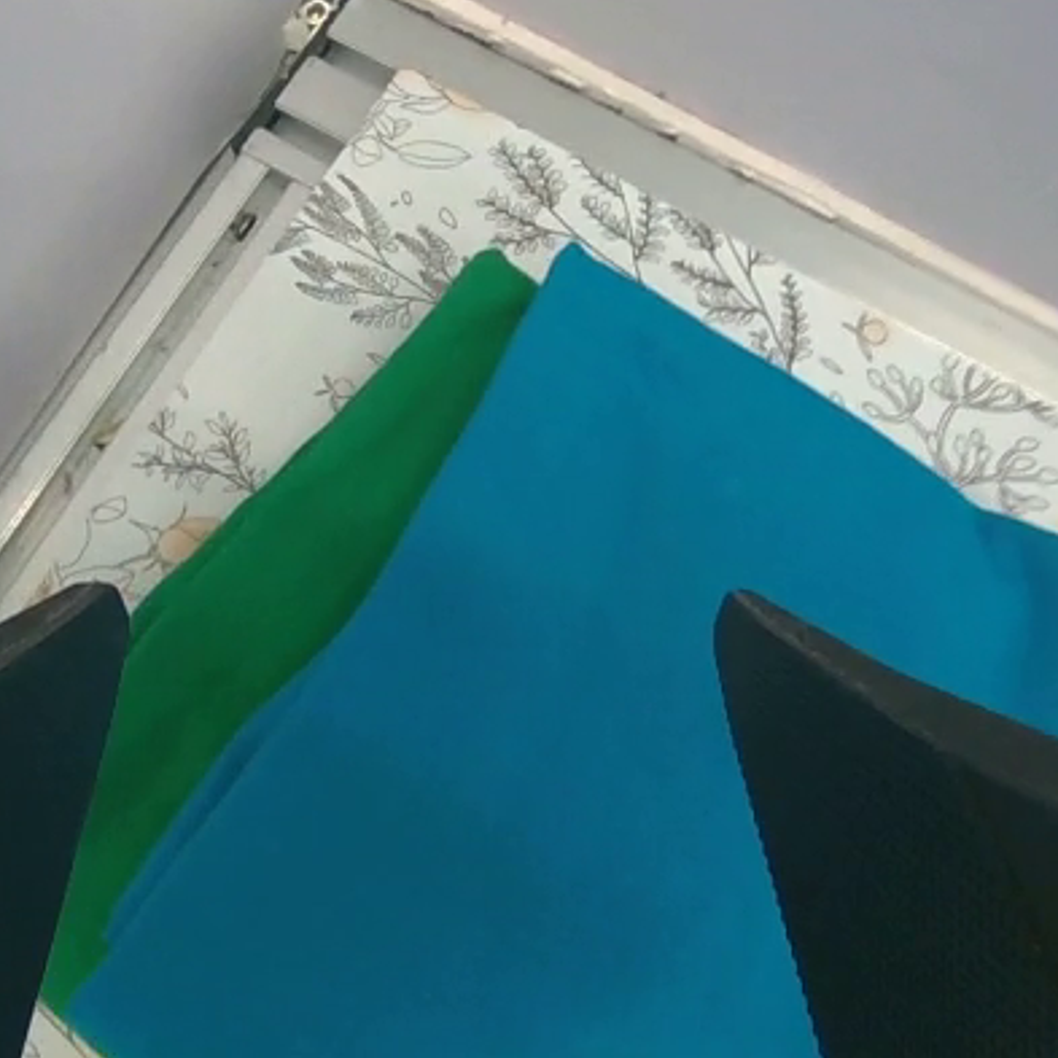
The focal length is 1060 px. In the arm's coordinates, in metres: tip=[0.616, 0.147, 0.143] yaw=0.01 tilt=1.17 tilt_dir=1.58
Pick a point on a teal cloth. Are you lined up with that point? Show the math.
Teal cloth: at (461, 887)
Going straight down, the gripper lands at: (411, 681)
Error right in the picture ≈ 0.011 m
Error up in the picture ≈ -0.042 m
Picture right, in the arm's axes = (cos(yaw), sin(yaw)) = (cos(0.01), sin(0.01)) = (1.000, 0.010)
Picture up, in the arm's axes = (-sin(yaw), cos(yaw)) = (-0.010, 1.000)
Move = error right × picture right + error up × picture up = 0.011 × (1.000, 0.010) + (-0.042) × (-0.010, 1.000) = (0.011, -0.042) m
New position = tip + move = (0.616, 0.147) + (0.011, -0.042) = (0.627, 0.105) m
Distance to move = √(0.011² + (-0.042)²) = 0.043 m
Lined up (within 0.02 m)? 0.043 ≥ 0.02, so no
